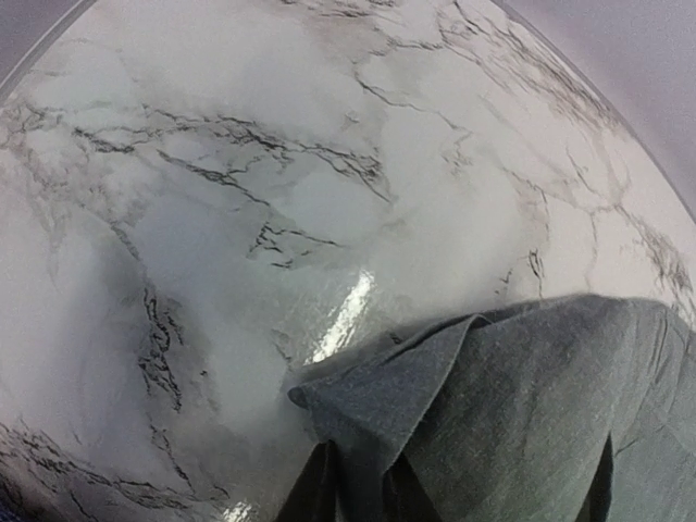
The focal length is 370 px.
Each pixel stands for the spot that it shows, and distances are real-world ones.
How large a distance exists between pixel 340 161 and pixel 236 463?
0.12 metres

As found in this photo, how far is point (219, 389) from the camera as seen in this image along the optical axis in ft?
0.38

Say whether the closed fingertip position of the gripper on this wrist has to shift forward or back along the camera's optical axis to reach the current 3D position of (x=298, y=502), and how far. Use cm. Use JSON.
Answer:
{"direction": "back", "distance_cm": 2.9}

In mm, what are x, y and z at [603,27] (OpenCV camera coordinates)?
(174, -168, 178)

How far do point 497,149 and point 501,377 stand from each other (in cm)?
11.0

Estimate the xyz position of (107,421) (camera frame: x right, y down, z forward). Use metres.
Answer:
(-0.088, 0.054, 0.102)

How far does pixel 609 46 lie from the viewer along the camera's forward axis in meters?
0.19

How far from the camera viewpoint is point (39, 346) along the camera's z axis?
0.10 metres

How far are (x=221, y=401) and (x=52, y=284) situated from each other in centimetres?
7.6

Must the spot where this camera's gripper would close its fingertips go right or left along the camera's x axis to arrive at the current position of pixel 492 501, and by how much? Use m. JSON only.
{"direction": "right", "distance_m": 0.042}

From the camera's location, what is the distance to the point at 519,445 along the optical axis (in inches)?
3.84

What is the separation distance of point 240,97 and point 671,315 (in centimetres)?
28.7

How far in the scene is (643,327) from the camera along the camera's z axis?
176 millimetres

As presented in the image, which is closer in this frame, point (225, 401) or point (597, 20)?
point (225, 401)

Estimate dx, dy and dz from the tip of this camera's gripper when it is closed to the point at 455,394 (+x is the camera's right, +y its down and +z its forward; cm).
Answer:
(3.1, -1.3, 1.6)

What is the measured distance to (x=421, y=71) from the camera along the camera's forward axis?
0.511 feet

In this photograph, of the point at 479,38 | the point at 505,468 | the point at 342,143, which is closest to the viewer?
the point at 505,468

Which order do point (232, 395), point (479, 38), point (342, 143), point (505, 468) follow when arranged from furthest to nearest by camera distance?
point (479, 38), point (342, 143), point (232, 395), point (505, 468)

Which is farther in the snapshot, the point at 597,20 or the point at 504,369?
the point at 597,20

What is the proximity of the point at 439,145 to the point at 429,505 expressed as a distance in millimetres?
138

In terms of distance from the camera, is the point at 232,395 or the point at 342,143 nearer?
the point at 232,395

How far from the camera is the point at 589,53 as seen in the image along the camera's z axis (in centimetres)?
20.1

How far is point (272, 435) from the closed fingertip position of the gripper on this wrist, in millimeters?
40

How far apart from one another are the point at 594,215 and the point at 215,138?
7.78 inches

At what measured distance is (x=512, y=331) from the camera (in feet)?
0.38

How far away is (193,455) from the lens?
0.11 meters

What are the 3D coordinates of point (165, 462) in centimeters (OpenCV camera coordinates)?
(-6.7, 6.9, 10.6)
